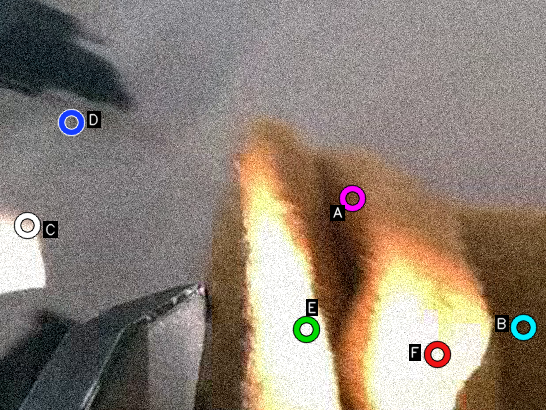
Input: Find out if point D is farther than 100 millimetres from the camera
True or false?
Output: True.
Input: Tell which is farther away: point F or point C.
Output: Point C.
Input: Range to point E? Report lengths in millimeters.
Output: 87 millimetres.
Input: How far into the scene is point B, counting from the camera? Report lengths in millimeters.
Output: 101 millimetres.
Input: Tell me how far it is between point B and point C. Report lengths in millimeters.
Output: 161 millimetres.
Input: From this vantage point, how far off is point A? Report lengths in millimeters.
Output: 107 millimetres.
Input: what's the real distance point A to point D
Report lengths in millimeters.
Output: 151 millimetres.
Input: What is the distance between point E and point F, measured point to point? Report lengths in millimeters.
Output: 18 millimetres.
